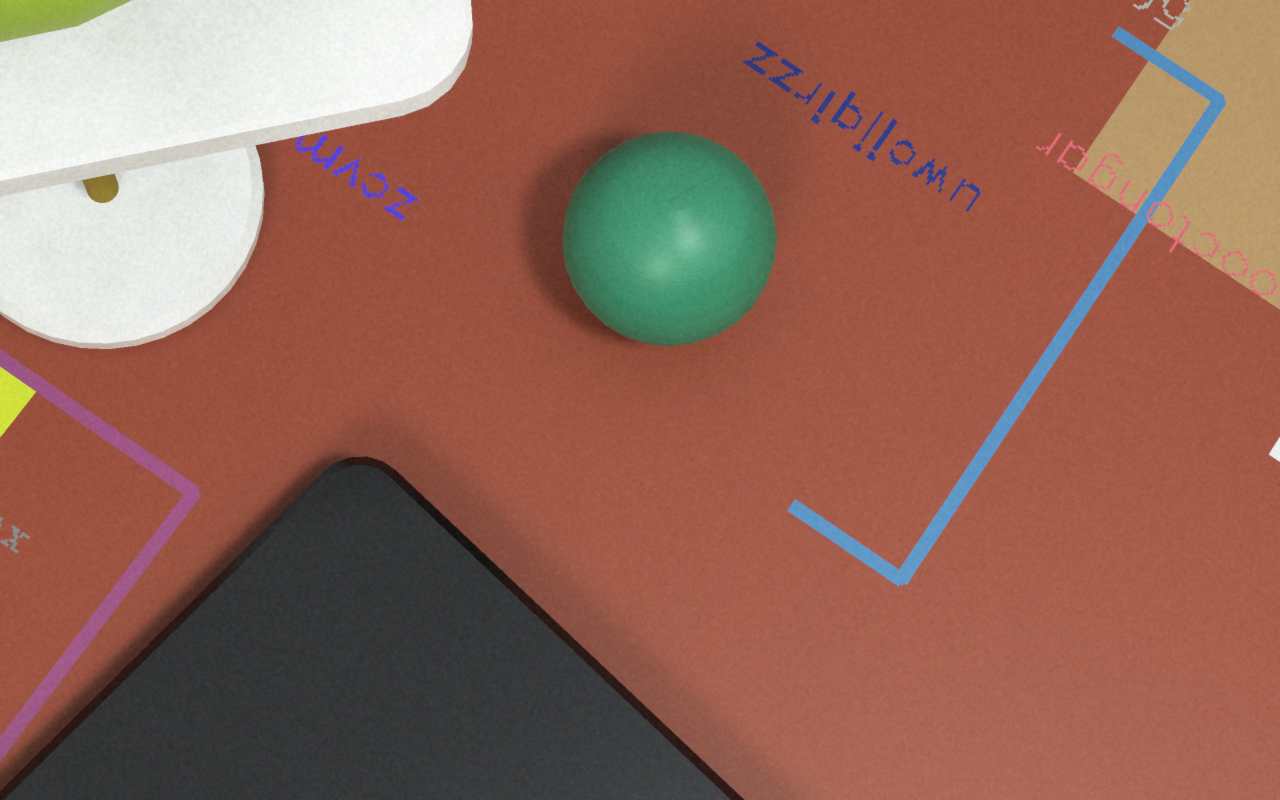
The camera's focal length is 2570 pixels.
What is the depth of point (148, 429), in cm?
48.3
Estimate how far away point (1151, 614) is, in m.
0.488
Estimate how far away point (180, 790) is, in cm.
45.5
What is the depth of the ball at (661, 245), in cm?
47.1
